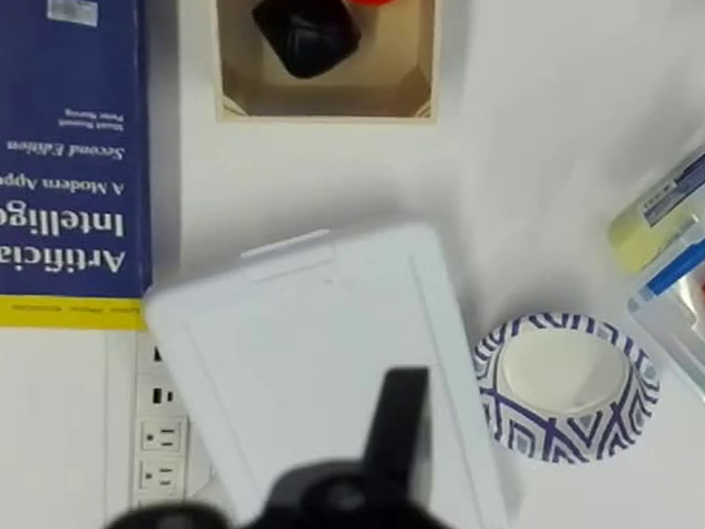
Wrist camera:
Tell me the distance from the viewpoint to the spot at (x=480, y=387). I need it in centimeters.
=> Around 76.3 cm.
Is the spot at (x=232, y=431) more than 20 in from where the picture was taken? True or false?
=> True.
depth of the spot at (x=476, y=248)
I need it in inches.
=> Around 28.2 in.
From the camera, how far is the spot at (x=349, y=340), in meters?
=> Around 0.696 m.
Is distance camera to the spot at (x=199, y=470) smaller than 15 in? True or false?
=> False.
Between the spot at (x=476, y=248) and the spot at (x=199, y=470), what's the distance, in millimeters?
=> Around 292 mm.
